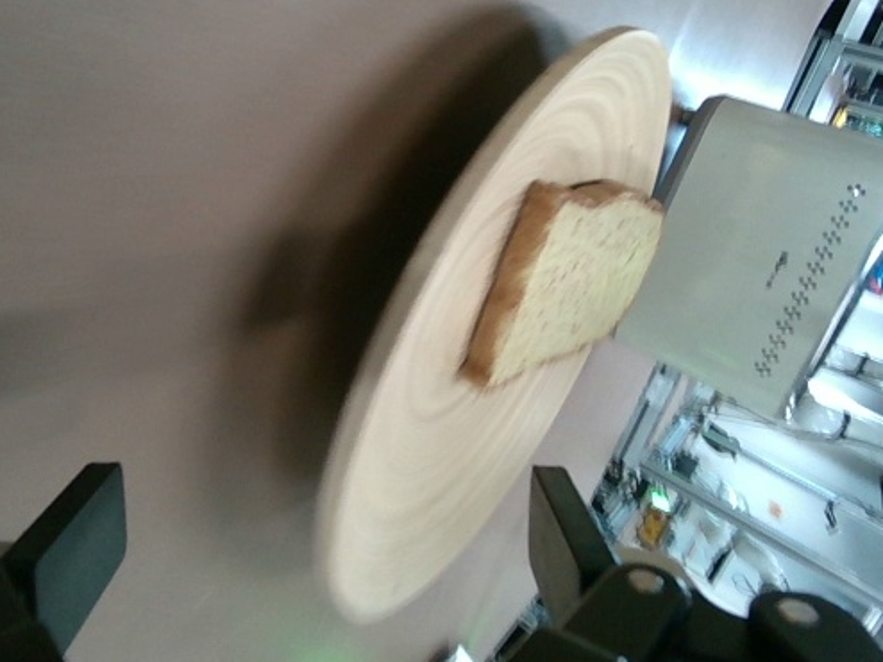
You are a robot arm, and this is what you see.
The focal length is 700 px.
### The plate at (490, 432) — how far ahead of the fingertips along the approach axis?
The plate at (490, 432) is 23.3 centimetres ahead.

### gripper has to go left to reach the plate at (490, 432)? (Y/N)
N

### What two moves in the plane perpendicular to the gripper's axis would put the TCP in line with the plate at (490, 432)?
Move 8.0 centimetres right and 6.8 centimetres down.

